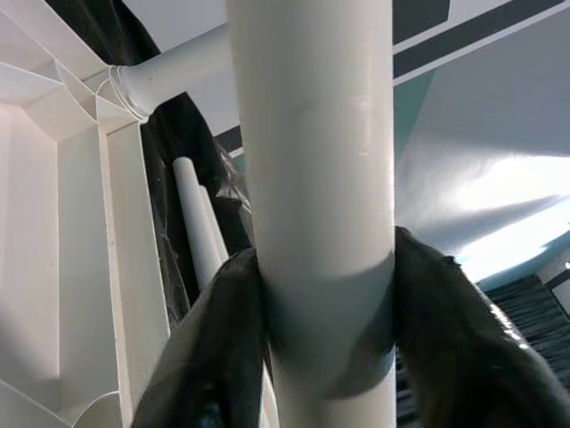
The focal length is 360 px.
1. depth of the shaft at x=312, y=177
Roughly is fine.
3 inches
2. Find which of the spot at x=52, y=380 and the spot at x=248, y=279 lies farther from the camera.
the spot at x=52, y=380
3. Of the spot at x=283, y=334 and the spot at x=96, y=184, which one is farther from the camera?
the spot at x=96, y=184
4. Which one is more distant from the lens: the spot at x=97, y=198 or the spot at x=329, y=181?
the spot at x=97, y=198
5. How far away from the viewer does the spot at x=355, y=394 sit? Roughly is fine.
3 inches
